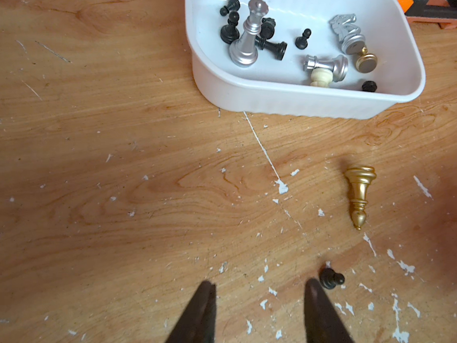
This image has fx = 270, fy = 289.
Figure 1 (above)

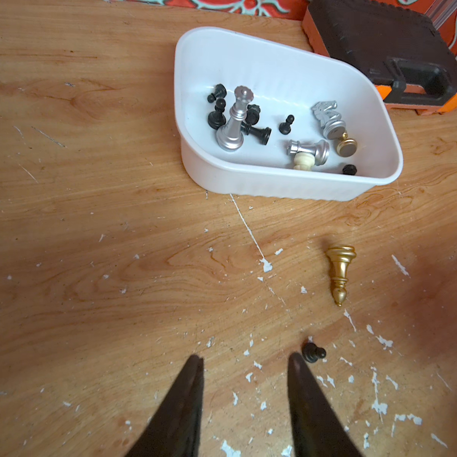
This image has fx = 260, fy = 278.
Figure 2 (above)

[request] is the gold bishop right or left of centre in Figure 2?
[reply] right
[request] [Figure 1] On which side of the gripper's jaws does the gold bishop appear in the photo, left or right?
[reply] right
